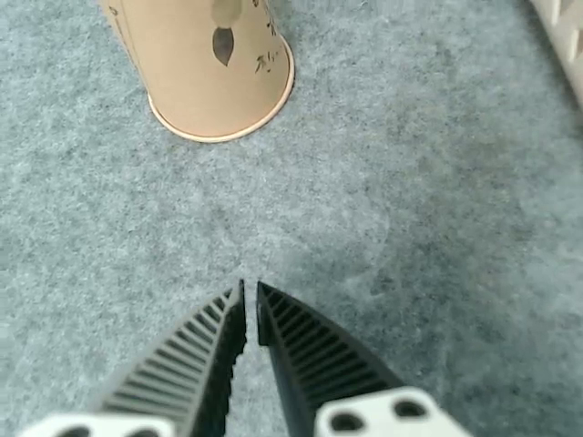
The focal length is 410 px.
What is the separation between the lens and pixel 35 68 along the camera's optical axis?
0.180 meters

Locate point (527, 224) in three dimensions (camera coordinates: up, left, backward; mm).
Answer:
(-4, -84, -142)

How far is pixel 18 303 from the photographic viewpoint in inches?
6.09

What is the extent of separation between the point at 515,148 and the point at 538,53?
0.041 metres

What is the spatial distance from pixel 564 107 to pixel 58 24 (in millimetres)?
211

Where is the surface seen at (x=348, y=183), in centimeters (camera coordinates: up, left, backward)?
(1.1, -2.4, -15.3)

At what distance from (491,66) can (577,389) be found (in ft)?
0.378

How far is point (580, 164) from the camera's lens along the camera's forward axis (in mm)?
145

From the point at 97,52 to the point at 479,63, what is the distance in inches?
6.19

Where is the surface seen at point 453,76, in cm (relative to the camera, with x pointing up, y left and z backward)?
(5.3, -6.5, -15.9)

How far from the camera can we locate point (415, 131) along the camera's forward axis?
0.509 ft

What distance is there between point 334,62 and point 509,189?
0.267 feet

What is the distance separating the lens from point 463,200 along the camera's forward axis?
0.480 ft

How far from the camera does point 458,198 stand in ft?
0.481

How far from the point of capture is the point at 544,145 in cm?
14.9

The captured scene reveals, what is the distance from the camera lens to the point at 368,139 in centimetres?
15.6

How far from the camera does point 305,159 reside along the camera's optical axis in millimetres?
157

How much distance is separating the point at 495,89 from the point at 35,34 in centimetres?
19.5
